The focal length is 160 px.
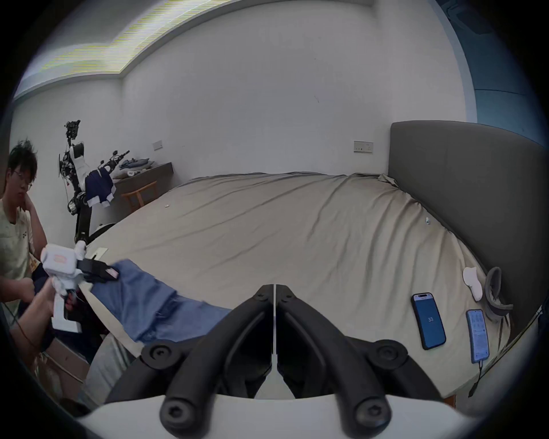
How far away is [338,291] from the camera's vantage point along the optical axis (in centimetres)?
34.7

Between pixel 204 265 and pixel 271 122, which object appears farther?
pixel 271 122

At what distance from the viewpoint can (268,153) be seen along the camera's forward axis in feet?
4.525

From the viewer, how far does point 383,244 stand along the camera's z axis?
46.3 centimetres

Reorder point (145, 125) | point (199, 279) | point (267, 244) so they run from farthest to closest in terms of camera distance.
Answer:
point (145, 125), point (267, 244), point (199, 279)

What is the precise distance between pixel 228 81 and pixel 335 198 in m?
1.383

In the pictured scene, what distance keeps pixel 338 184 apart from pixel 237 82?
1249 mm

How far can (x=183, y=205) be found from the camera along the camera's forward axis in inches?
36.61

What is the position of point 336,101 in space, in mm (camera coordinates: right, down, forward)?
(508, -961, 1030)

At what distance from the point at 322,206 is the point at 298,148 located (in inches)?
30.68

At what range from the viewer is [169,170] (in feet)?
5.189

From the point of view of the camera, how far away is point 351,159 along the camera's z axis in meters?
1.242

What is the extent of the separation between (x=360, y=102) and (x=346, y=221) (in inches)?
43.86

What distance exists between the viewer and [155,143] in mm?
1505

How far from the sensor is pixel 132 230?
0.693 m

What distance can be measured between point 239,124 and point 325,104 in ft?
2.519

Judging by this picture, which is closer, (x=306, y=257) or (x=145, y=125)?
(x=306, y=257)

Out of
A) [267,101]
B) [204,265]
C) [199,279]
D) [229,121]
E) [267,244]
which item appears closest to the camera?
[199,279]

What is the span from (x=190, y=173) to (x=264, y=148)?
2.959ft

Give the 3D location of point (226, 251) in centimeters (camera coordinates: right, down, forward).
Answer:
(-15.5, 10.5, 51.1)

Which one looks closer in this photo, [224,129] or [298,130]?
[298,130]

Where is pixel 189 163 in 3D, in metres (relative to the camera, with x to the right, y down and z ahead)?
(-0.930, -0.626, 1.565)

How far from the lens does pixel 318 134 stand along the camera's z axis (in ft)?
3.969
